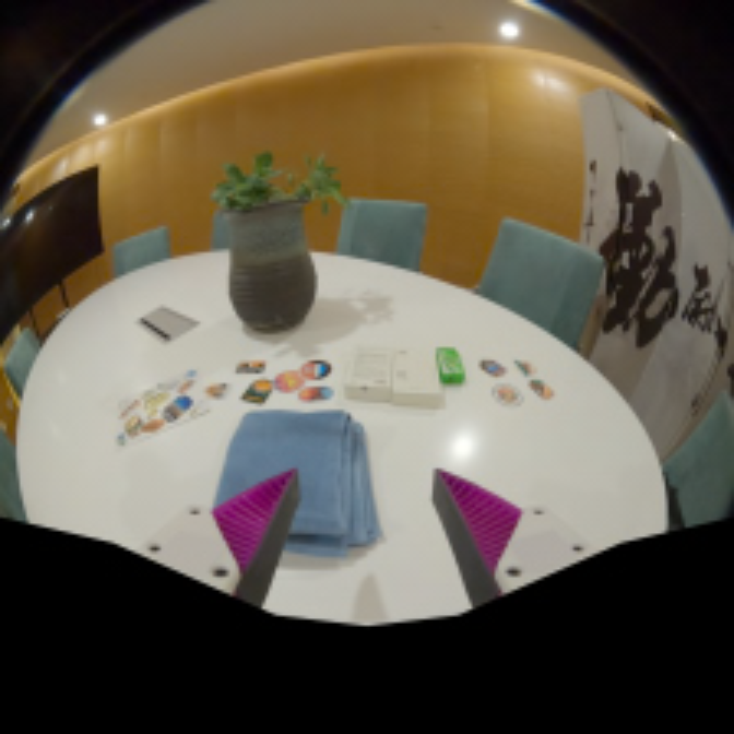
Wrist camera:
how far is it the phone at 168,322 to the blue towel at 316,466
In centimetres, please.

Around 67.5 cm.

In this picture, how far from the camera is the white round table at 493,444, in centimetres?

37.8 cm.

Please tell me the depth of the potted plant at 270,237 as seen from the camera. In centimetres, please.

It's about 48.7 cm away.

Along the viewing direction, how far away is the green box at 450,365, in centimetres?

Its depth is about 49.8 cm.

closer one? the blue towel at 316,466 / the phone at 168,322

The blue towel is closer to the camera.

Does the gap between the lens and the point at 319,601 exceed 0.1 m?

Yep

